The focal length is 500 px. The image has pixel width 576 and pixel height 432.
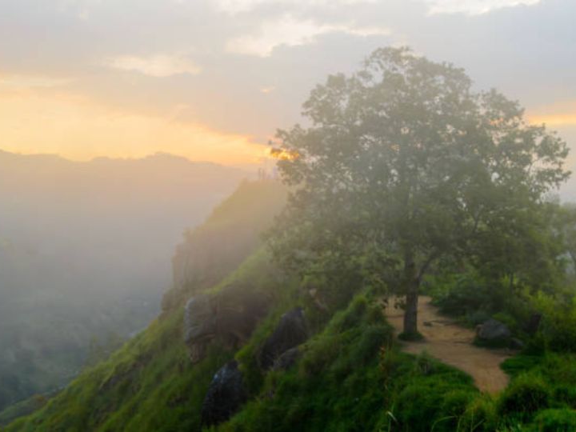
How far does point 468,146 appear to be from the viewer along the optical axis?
602 inches

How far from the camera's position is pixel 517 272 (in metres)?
16.1

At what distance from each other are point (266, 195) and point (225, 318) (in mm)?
22715

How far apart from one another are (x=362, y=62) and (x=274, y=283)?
562 inches

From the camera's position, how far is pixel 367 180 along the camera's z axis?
629 inches

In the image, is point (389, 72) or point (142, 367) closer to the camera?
point (389, 72)

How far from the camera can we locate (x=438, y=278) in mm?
24801

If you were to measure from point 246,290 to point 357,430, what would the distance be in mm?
14853

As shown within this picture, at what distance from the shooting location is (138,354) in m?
33.9

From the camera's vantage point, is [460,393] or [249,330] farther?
[249,330]

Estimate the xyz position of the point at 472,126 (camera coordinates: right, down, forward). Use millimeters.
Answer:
(5576, -2721, 15261)

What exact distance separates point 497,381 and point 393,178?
255 inches

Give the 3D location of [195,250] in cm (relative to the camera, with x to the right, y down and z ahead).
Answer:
(-825, 311, 4496)

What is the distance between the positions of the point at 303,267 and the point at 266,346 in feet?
18.5

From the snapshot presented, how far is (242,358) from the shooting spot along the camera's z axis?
885 inches

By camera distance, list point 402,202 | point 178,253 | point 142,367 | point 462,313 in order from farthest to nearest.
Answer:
point 178,253 → point 142,367 → point 462,313 → point 402,202

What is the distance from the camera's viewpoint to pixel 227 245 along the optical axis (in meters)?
43.1

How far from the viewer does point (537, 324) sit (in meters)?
16.4

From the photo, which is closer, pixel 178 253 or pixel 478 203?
pixel 478 203

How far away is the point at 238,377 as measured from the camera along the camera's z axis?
2072cm

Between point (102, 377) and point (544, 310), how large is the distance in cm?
3051

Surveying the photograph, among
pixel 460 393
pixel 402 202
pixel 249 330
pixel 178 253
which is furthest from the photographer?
pixel 178 253

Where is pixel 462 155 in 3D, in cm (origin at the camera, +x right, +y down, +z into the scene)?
(526, -182, 1517)
